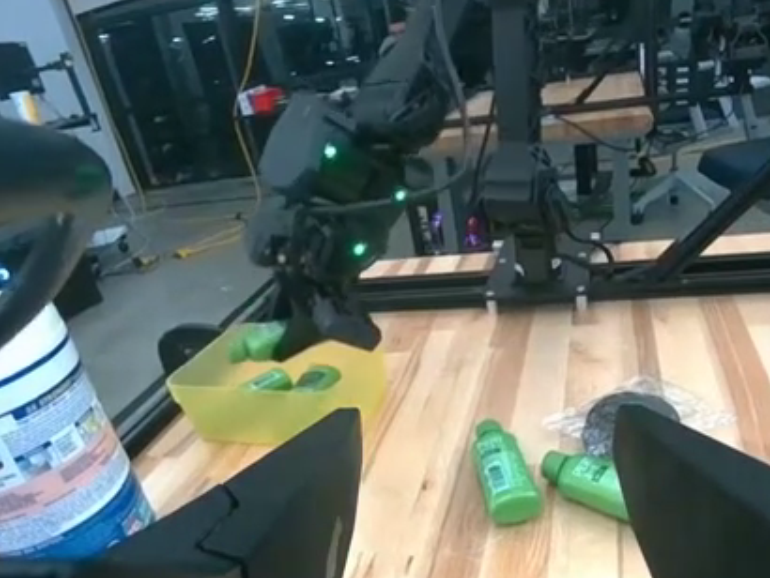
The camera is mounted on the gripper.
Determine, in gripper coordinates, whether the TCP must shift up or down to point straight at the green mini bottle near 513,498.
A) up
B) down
B) down

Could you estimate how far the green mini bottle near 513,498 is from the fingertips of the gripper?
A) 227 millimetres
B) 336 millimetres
B) 336 millimetres

